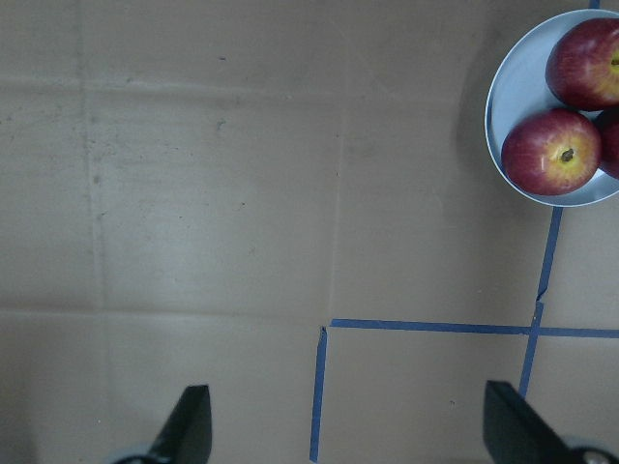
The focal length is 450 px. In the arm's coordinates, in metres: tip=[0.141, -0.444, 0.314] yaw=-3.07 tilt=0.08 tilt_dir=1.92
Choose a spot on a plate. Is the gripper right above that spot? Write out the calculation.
Plate: at (518, 94)
Where the gripper would land: (318, 235)
Error right in the picture: about 0.194 m
Error up in the picture: about 0.136 m
Picture right, in the arm's axes = (cos(yaw), sin(yaw)) = (cos(-3.07), sin(-3.07)) = (-0.997, -0.072)
Picture up, in the arm's axes = (-sin(yaw), cos(yaw)) = (0.072, -0.997)
Move = error right * picture right + error up * picture up = 0.194 * (-0.997, -0.072) + 0.136 * (0.072, -0.997) = (-0.184, -0.150) m
Goal = tip + move = (0.141, -0.444) + (-0.184, -0.150) = (-0.043, -0.594) m
Length of the move = sqrt((-0.184)^2 + (-0.150)^2) = 0.237 m
Lined up (within 0.02 m)? 0.237 >= 0.02, so no
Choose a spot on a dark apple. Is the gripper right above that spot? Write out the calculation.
Dark apple: at (551, 152)
Where the gripper would land: (318, 235)
Error right in the picture: about 0.199 m
Error up in the picture: about 0.082 m
Picture right, in the arm's axes = (cos(yaw), sin(yaw)) = (cos(-3.07), sin(-3.07)) = (-0.997, -0.072)
Picture up, in the arm's axes = (-sin(yaw), cos(yaw)) = (0.072, -0.997)
Move = error right * picture right + error up * picture up = 0.199 * (-0.997, -0.072) + 0.082 * (0.072, -0.997) = (-0.192, -0.096) m
Goal = tip + move = (0.141, -0.444) + (-0.192, -0.096) = (-0.051, -0.540) m
Length of the move = sqrt((-0.192)^2 + (-0.096)^2) = 0.215 m
Lined up (within 0.02 m)? 0.215 >= 0.02, so no
